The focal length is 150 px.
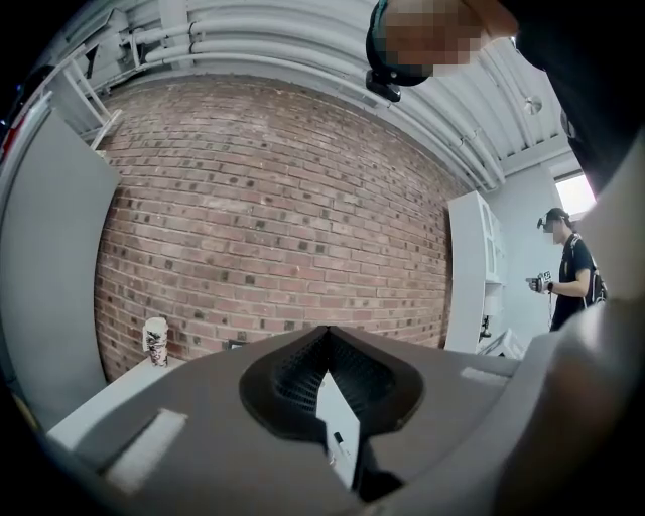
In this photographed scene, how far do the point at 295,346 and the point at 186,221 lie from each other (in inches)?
27.49

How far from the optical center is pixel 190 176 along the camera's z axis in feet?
1.620

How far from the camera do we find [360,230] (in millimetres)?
739

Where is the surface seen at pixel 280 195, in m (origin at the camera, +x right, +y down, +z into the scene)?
(-0.191, -0.259, 0.623)

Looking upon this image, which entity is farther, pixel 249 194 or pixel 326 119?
pixel 326 119

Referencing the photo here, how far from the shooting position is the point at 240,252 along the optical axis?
548mm

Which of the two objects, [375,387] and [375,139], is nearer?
[375,387]

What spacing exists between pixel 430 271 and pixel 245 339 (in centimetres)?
111.6

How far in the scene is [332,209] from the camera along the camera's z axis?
698 millimetres

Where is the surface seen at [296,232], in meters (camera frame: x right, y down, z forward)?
(-0.118, -0.094, 0.632)

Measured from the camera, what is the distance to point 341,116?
80.0 cm

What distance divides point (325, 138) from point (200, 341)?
1.145 meters

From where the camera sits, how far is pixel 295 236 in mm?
629

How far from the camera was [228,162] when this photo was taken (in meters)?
0.554

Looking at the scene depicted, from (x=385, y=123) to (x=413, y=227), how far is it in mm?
887

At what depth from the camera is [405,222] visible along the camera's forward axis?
33.78 inches

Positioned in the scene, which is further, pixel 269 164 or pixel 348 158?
pixel 348 158

